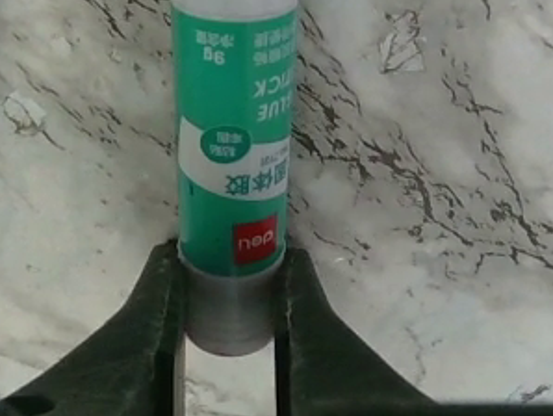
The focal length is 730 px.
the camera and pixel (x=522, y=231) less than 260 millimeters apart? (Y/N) Y
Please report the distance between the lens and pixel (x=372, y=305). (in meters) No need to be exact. 0.16 meters from the camera.
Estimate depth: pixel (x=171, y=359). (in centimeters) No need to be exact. 9 centimeters, roughly.
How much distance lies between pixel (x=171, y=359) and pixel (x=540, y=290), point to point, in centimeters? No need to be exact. Estimated: 10 centimeters.
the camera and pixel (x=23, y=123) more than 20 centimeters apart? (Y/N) N
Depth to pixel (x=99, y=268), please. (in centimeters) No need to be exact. Depth: 15 centimeters.
